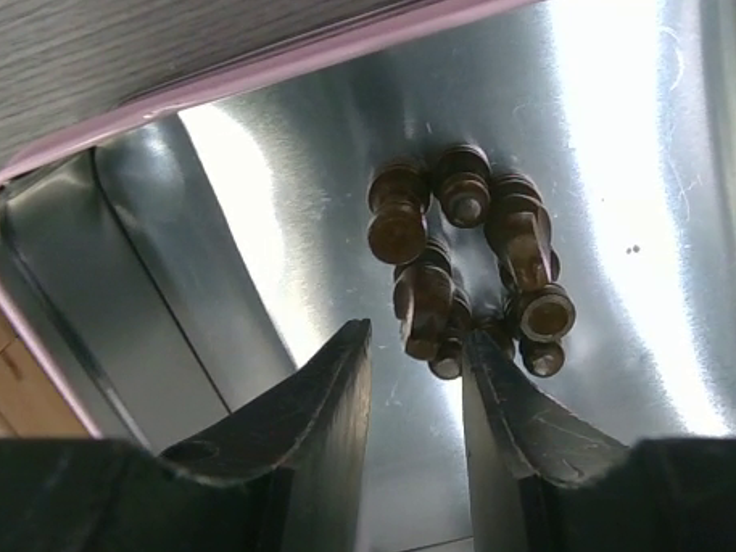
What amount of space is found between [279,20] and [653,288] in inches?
5.01

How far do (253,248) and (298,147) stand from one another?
3.3 cm

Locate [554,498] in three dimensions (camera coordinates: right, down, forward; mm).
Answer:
(14, 17, 47)

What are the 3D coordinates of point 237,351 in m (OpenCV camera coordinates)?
(-0.040, 0.023, 0.199)

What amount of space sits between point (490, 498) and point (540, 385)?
11.6cm

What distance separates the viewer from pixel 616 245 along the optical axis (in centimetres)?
17.4

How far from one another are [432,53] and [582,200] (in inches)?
2.23

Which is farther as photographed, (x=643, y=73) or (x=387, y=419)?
(x=387, y=419)

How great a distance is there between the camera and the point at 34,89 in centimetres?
16.9

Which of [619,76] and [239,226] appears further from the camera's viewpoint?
[239,226]

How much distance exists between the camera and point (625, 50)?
0.490 feet

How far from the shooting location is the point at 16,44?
164mm

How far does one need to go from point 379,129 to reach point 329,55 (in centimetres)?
5.6

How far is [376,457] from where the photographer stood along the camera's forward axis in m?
0.218

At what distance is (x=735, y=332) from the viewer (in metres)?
0.184

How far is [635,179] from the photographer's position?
0.539 ft

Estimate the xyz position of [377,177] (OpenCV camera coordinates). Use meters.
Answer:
(0.003, -0.025, 0.162)

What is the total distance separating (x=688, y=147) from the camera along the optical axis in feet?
0.522

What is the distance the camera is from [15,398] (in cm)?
19.7

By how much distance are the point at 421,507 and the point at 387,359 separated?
0.218 feet

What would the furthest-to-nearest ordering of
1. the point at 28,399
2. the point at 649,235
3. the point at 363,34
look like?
1. the point at 28,399
2. the point at 649,235
3. the point at 363,34

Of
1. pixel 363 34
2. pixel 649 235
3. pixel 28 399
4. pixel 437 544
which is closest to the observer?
pixel 363 34

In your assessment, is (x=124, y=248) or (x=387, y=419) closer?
(x=124, y=248)
